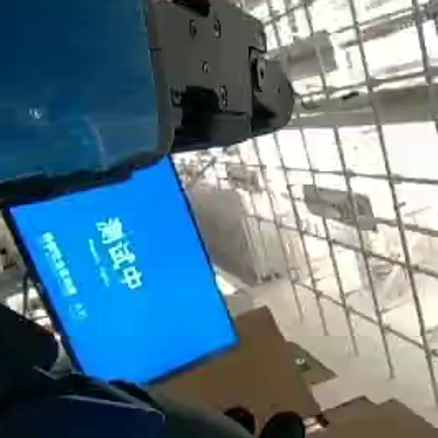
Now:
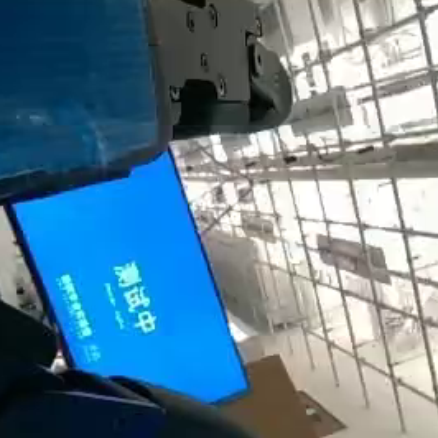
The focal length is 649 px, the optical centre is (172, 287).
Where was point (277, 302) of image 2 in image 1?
[264, 253]
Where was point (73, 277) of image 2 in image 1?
[55, 235]
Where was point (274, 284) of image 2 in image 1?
[260, 235]
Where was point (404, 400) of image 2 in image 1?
[392, 347]
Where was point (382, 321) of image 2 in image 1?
[370, 269]
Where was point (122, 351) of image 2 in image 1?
[108, 308]
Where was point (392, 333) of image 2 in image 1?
[379, 281]
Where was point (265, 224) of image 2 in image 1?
[250, 175]
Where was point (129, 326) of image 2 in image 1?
[114, 283]
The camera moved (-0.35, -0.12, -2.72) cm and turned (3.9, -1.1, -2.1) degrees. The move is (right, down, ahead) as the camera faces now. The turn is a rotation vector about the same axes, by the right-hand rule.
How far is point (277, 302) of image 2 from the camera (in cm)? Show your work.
In image 1: (264, 253)
Lens distortion: small
Corrected for the turn = (264, 253) rotated by (-3.9, 1.1, 2.1) degrees = (277, 301)
Parallax in y = 301 − 302 = -1 px, too small to triangulate
Estimated depth ≈ 621.7 cm
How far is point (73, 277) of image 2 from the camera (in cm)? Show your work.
In image 1: (55, 235)
Lens distortion: small
Corrected for the turn = (55, 235) rotated by (-3.9, 1.1, 2.1) degrees = (69, 275)
Parallax in x = 69 − 73 = -4 px, too small to triangulate
Estimated depth ≈ 125.5 cm
